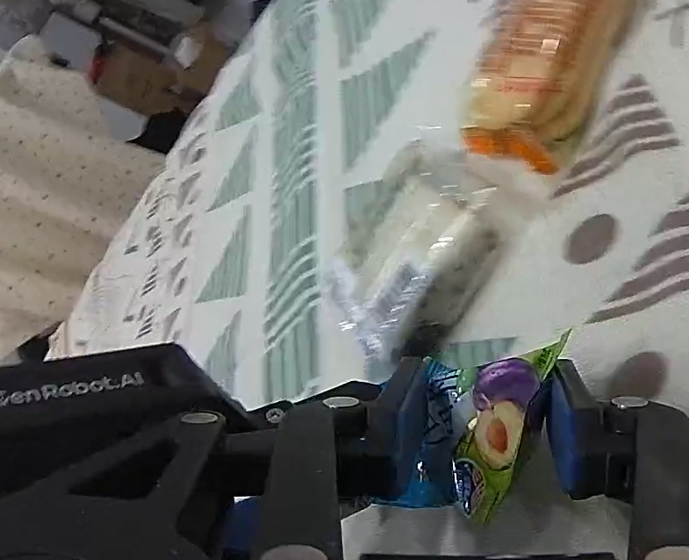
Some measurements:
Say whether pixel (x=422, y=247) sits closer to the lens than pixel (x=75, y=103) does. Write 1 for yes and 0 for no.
1
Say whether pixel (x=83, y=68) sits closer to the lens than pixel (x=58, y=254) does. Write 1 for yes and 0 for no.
0
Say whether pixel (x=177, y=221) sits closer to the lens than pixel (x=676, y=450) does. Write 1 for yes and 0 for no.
0
